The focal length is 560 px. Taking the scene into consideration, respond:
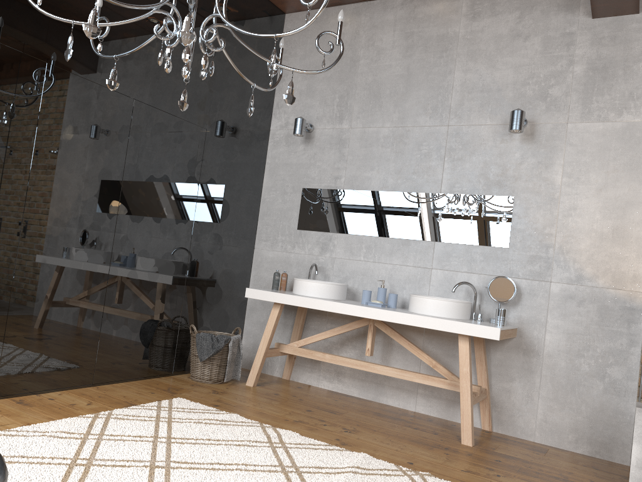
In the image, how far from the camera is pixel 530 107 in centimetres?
407

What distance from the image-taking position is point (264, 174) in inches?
215

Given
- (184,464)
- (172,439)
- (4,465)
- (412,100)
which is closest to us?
(4,465)

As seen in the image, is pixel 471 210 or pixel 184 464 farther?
pixel 471 210

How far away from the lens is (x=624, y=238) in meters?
3.68

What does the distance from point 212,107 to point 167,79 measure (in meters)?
0.51

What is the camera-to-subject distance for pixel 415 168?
447 centimetres

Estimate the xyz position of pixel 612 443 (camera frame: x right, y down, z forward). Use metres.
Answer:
(1.88, 1.30, 3.58)

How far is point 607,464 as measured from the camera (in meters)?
3.51

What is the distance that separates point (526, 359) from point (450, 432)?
742mm

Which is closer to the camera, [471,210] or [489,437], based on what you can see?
[489,437]

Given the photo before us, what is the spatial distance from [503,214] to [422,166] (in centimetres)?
76

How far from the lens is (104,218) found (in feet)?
12.3

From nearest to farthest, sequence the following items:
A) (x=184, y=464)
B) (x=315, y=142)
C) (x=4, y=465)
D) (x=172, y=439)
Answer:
1. (x=4, y=465)
2. (x=184, y=464)
3. (x=172, y=439)
4. (x=315, y=142)

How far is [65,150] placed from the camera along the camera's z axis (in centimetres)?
347

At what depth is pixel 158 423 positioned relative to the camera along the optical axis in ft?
10.3

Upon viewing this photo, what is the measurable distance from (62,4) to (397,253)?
9.47 ft

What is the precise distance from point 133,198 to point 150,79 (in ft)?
2.83

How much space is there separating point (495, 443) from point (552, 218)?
1.59m

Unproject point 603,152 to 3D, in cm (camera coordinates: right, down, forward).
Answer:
(193, -61, 379)

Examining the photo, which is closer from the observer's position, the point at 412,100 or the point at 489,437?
the point at 489,437

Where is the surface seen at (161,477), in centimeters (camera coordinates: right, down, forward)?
(-69, 102, 241)

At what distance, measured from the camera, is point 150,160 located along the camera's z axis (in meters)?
4.05
